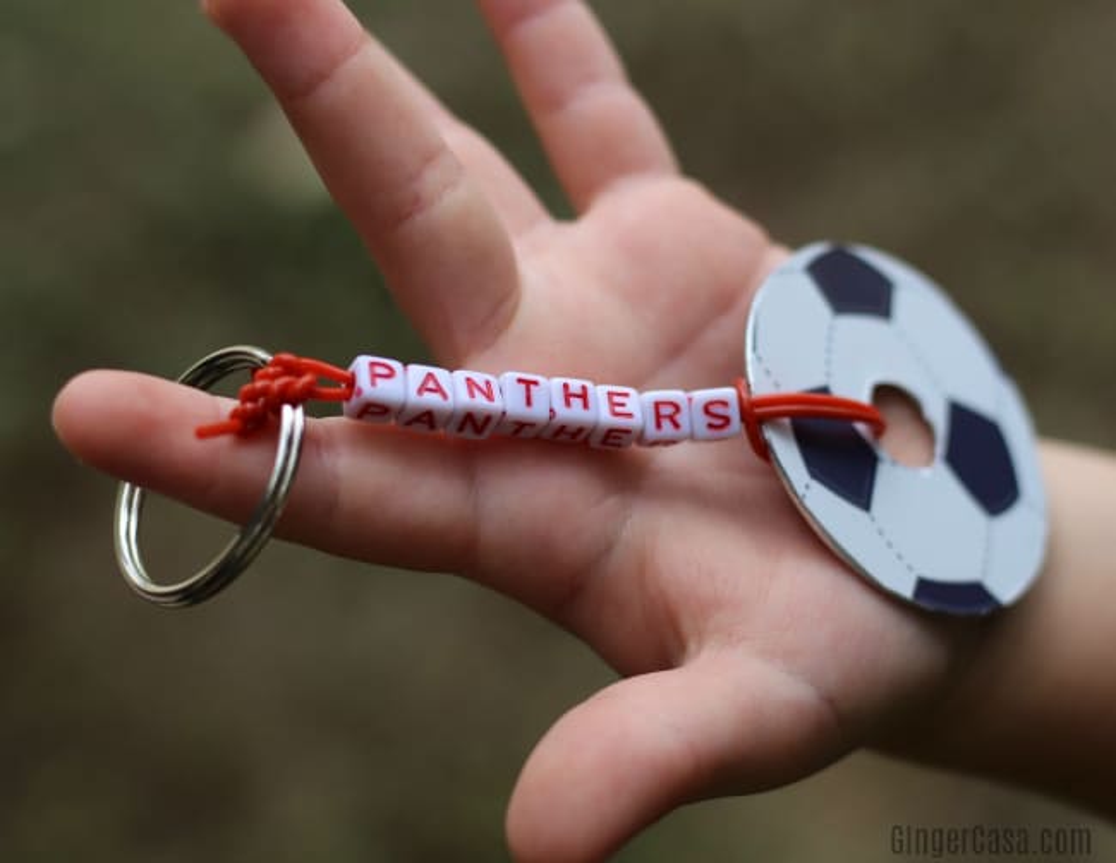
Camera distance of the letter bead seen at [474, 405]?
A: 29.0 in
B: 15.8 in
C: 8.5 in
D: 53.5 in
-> C
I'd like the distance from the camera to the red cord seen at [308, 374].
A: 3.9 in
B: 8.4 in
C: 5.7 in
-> B
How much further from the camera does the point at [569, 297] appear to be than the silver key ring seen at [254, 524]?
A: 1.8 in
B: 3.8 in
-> A
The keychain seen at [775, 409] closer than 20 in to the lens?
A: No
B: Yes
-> B
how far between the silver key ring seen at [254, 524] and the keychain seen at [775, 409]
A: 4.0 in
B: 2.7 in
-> B
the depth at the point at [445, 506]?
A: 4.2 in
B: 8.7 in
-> B
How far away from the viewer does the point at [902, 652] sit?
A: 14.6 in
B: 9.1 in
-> B
